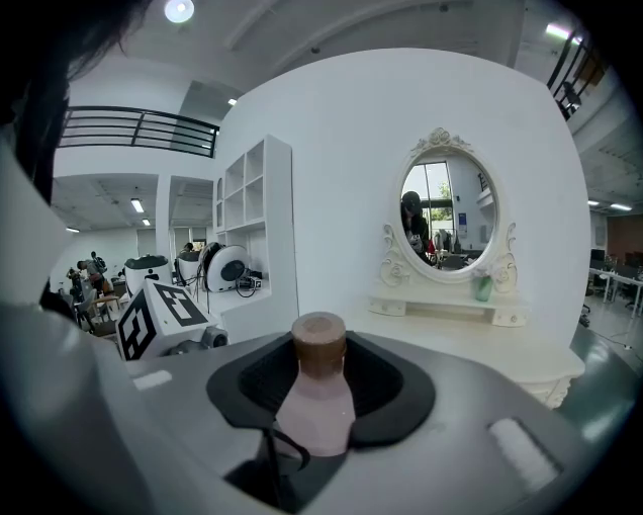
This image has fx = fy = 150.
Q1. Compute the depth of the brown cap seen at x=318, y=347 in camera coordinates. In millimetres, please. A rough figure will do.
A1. approx. 85 mm

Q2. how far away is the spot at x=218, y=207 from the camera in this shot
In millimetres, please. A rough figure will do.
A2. approx. 1423 mm

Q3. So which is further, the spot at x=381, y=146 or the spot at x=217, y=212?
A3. the spot at x=217, y=212

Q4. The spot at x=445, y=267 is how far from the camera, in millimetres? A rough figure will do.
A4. approx. 588 mm

